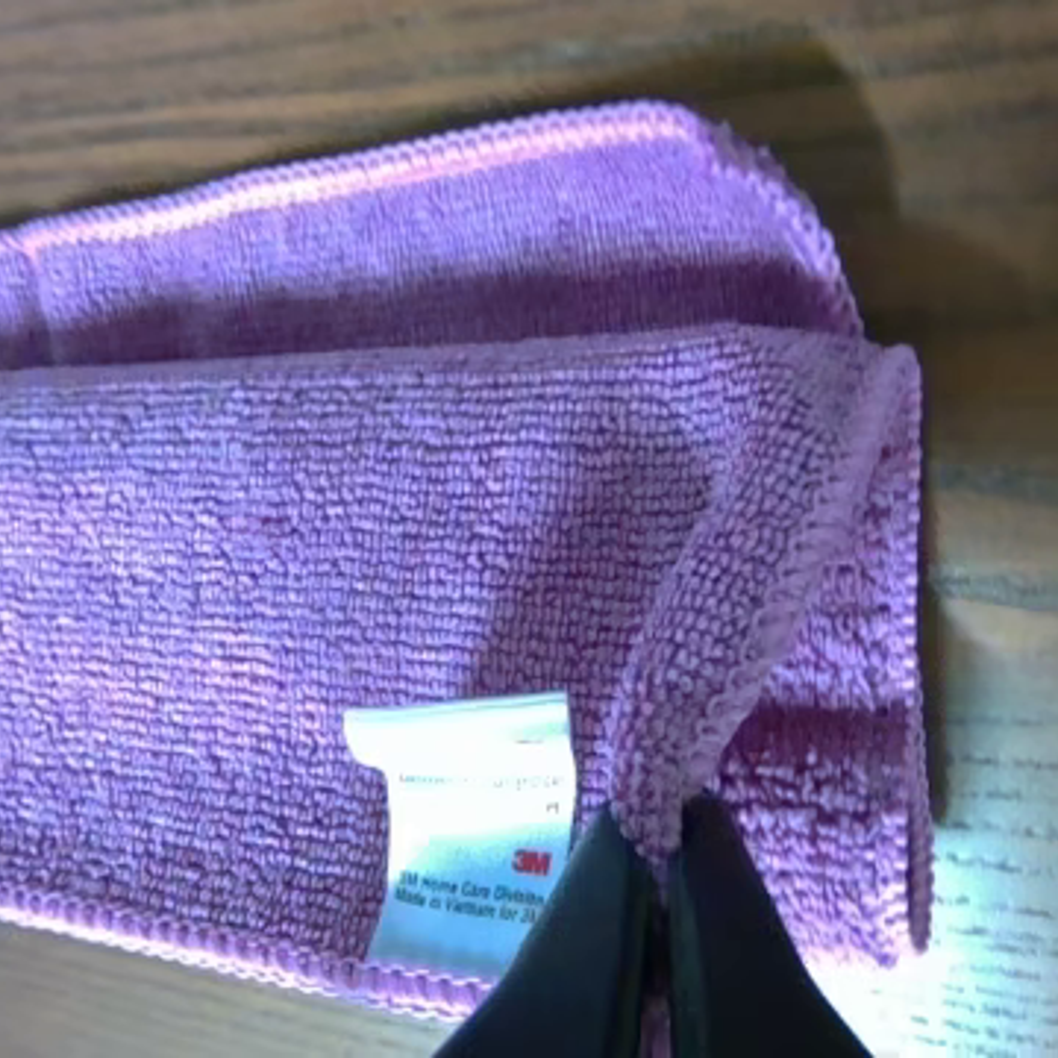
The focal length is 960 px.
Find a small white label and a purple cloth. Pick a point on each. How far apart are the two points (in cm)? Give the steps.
Small white label: pixel (471, 759), depth ≈ 13.6 cm
Purple cloth: pixel (445, 436), depth ≈ 13.6 cm
Offset in the image plane ≈ 4.6 cm
Depth offset = 13.6 - 13.6 = 0.0 cm
Straight-line distance = √(offset in the image plane² + depth offset²) = √(4.6² + 0.0²) = 4.6 cm
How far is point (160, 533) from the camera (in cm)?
15.1
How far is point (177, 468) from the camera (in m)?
0.150
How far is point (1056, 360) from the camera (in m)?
0.121
